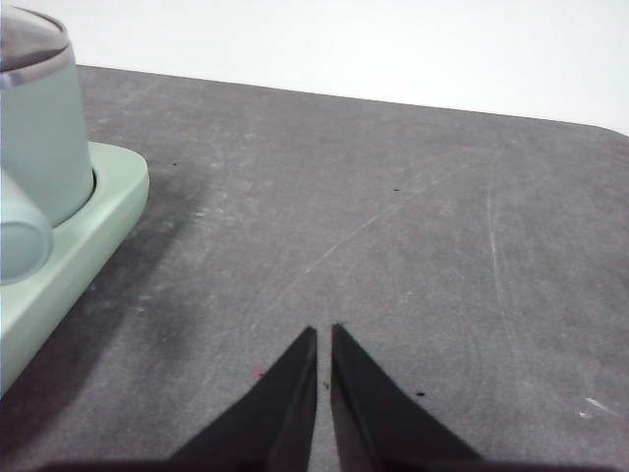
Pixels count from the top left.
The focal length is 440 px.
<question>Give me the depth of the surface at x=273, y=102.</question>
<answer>62.8 centimetres.</answer>
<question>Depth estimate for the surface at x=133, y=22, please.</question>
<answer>64.1 centimetres.</answer>
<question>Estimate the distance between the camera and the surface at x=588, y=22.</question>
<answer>59.3 centimetres.</answer>
